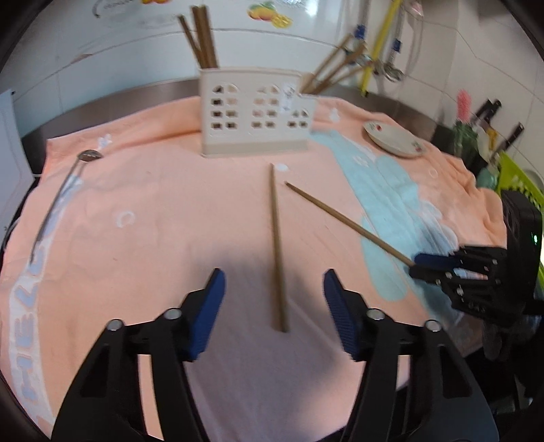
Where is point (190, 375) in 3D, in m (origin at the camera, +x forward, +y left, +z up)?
(0.112, 0.061, -0.113)

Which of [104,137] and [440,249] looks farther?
[104,137]

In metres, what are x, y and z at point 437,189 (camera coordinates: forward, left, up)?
(0.348, -0.352, 0.066)

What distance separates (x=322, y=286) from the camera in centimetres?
18.1

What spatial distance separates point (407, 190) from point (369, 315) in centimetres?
33.6

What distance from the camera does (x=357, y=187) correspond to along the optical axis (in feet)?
1.002

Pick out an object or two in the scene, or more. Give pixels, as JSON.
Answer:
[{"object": "metal spoon", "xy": [89, 155]}]

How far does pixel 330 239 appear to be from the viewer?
0.733ft

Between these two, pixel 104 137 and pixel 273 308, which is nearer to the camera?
pixel 273 308

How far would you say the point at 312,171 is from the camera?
0.322m

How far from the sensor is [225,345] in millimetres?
134

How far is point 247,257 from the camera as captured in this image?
0.194 m

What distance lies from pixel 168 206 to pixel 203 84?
0.566ft

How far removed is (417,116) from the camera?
0.503 metres

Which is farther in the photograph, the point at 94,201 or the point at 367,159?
the point at 367,159

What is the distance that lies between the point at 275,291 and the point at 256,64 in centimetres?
44.8

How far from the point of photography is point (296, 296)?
17.2 cm

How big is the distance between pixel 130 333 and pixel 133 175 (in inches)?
10.93
